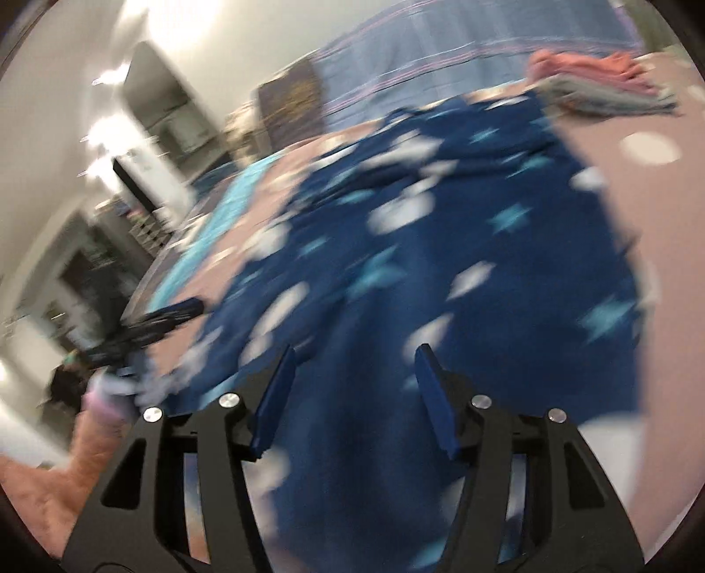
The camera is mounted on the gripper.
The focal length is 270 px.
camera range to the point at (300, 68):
106.2 centimetres
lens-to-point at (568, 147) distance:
17.8 centimetres
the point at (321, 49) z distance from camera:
96.6 centimetres
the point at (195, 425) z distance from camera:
6.7 centimetres
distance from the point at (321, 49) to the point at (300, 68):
15.8 centimetres
